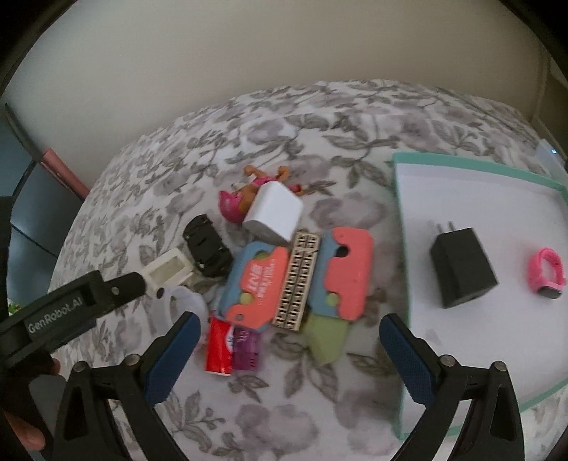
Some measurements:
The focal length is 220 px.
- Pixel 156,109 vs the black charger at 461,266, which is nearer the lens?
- The black charger at 461,266.
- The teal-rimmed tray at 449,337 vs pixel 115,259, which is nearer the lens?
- The teal-rimmed tray at 449,337.
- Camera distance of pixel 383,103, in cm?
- Roughly 25.5 cm.
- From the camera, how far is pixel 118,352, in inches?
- Roughly 7.5 in.
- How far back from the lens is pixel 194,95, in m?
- Roughly 0.428 m.
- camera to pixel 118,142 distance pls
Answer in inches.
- Roughly 23.3 in.
